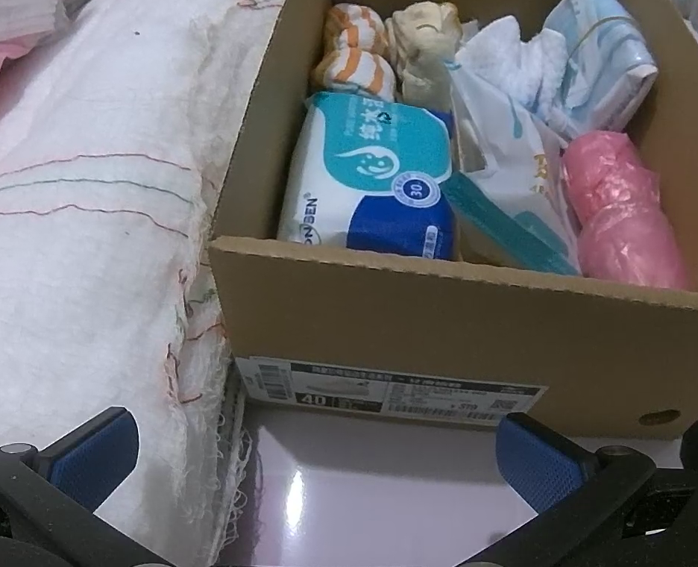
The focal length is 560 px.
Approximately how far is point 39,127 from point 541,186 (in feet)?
0.78

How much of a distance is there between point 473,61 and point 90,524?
1.123ft

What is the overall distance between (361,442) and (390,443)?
0.040ft

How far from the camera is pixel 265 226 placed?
20.7cm

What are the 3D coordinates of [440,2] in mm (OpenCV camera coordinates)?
(67, -199, 359)

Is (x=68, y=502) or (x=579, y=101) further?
(x=579, y=101)

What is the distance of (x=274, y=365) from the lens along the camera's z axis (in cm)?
19.1

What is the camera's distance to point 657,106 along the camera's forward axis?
27.8cm

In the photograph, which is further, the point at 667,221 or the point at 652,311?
the point at 667,221

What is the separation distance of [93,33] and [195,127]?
15.2 cm

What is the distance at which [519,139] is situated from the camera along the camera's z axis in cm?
25.6

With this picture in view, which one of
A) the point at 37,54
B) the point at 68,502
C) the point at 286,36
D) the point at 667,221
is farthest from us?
the point at 37,54

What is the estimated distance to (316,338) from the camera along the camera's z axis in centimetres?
17.2

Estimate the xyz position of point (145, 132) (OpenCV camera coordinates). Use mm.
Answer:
(-84, -63, 216)

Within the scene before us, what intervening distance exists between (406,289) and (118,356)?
9.7cm

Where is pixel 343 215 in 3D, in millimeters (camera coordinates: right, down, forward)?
(-2, -26, 219)

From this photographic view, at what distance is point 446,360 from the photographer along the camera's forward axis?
177mm

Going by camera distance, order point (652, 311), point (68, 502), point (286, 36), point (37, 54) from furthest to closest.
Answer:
point (37, 54) → point (286, 36) → point (652, 311) → point (68, 502)

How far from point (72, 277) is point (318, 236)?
93 mm

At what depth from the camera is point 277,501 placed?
0.692ft

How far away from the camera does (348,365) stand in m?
0.19

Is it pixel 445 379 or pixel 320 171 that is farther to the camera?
pixel 320 171

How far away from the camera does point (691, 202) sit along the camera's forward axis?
0.24 meters
